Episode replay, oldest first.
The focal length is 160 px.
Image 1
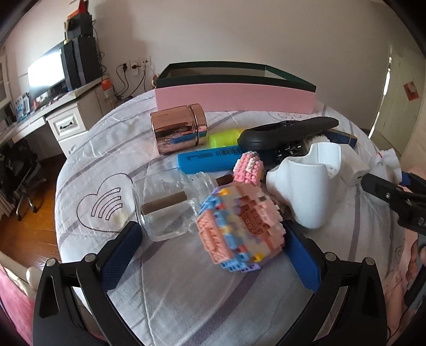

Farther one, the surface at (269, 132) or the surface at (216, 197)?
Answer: The surface at (269, 132).
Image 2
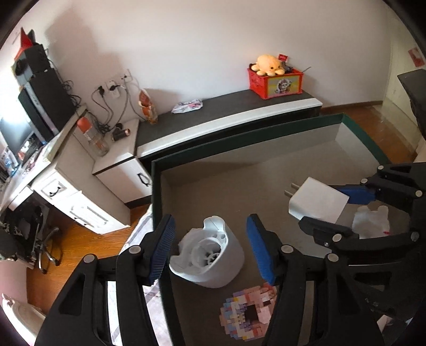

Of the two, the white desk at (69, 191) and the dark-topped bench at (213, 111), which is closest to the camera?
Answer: The white desk.
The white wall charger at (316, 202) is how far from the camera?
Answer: Approximately 12.3 cm.
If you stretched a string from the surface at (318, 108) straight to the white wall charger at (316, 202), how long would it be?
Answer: Approximately 105.3 cm.
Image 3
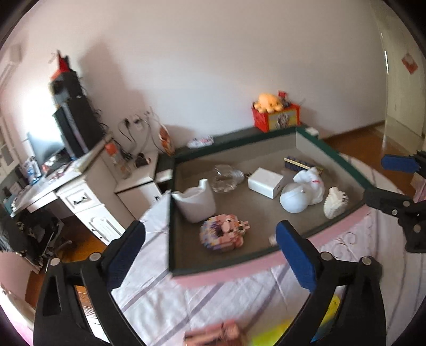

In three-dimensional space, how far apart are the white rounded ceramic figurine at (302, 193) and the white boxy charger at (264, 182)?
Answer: Approximately 7.1 cm.
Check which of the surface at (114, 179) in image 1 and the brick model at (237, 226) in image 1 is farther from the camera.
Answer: The surface at (114, 179) in image 1.
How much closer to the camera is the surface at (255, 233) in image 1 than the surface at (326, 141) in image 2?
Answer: 12.2 cm.
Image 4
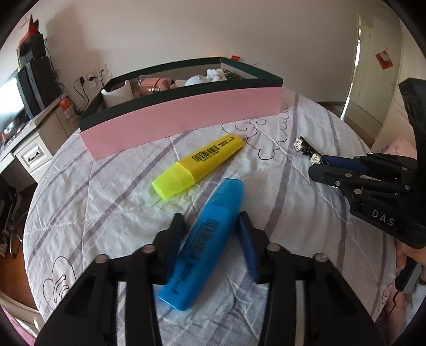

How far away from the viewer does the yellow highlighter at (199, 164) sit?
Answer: Approximately 14.1 cm.
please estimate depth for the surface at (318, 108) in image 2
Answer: Approximately 83.9 cm.
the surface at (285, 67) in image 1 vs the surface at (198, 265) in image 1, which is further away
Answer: The surface at (285, 67) in image 1.
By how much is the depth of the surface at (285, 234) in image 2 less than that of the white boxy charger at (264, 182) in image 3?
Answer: 9.9 cm.
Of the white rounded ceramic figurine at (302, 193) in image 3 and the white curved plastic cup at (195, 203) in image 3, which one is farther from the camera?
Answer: The white curved plastic cup.
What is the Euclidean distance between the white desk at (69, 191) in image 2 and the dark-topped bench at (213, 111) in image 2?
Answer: Approximately 89.7 cm.
